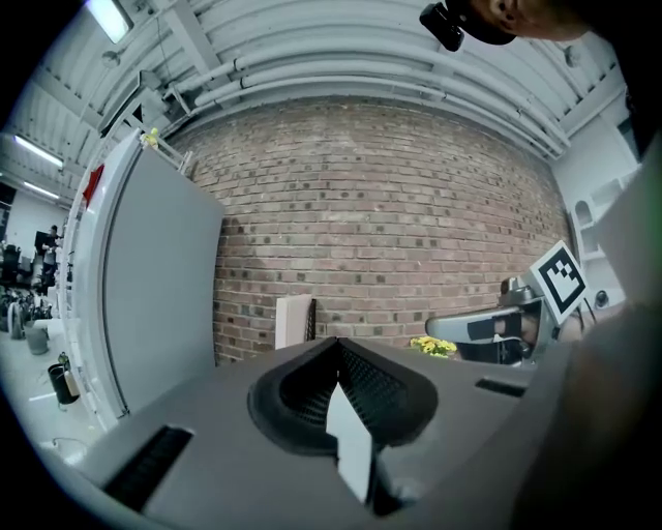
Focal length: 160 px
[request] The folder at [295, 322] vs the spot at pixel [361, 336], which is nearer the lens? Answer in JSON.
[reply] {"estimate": "folder at [295, 322]"}
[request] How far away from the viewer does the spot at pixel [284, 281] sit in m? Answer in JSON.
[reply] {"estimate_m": 0.702}
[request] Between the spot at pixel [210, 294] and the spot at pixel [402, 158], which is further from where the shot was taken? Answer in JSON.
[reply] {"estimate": "spot at pixel [402, 158]"}
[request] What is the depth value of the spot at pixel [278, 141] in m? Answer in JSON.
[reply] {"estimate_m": 0.810}
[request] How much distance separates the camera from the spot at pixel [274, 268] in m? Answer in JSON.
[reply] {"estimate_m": 0.711}
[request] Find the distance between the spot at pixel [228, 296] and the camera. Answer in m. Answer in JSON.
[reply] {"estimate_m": 0.704}
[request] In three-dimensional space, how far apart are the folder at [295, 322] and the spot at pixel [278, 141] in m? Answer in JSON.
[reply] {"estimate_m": 1.041}
